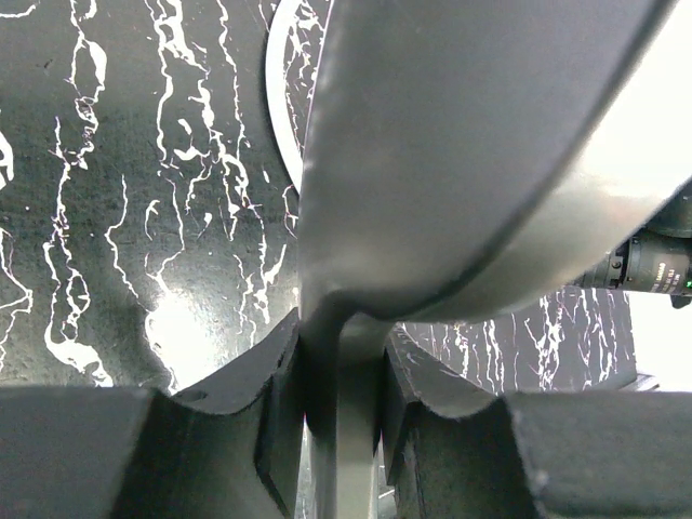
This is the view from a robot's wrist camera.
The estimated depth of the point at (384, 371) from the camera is 100 mm.
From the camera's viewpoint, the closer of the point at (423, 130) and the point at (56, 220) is the point at (423, 130).
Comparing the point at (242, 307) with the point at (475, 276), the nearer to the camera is the point at (475, 276).
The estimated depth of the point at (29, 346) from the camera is 243 mm.
